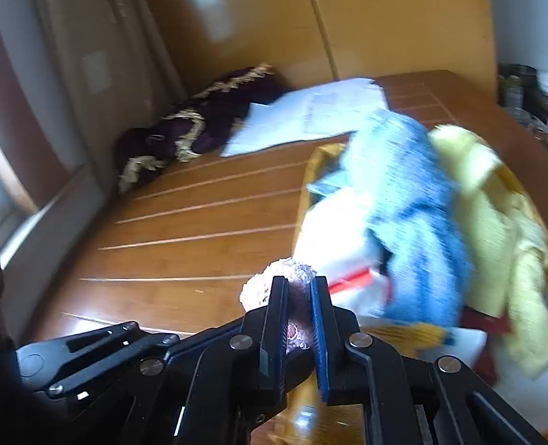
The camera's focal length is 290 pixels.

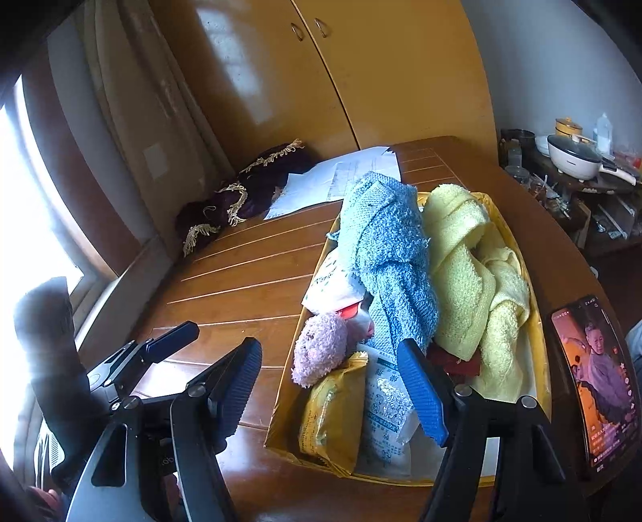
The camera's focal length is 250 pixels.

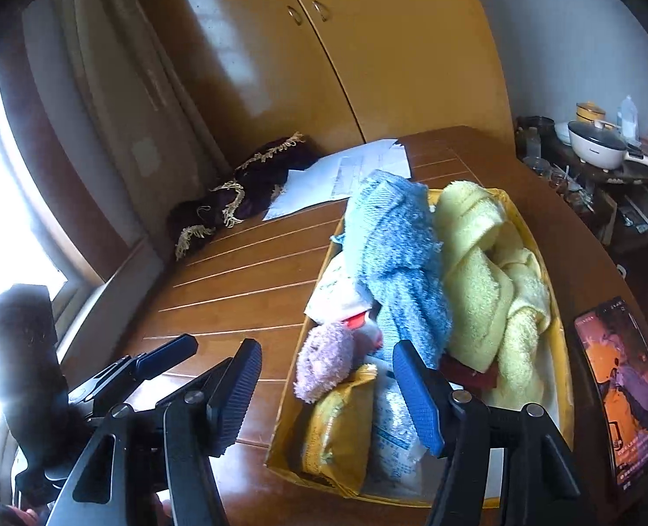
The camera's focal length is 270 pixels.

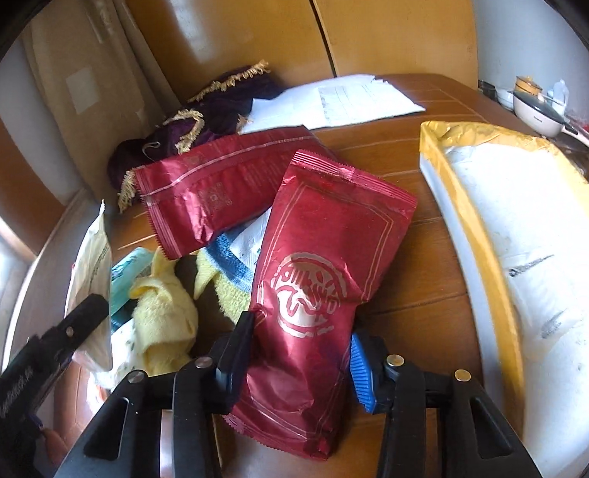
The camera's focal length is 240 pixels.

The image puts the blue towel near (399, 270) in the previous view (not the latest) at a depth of 0.15 m.
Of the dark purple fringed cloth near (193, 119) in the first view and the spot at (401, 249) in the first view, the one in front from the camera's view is the spot at (401, 249) in the first view.
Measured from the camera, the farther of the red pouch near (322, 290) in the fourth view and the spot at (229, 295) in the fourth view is the spot at (229, 295) in the fourth view.
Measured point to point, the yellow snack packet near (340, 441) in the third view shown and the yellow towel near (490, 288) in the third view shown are 0.13 m apart.
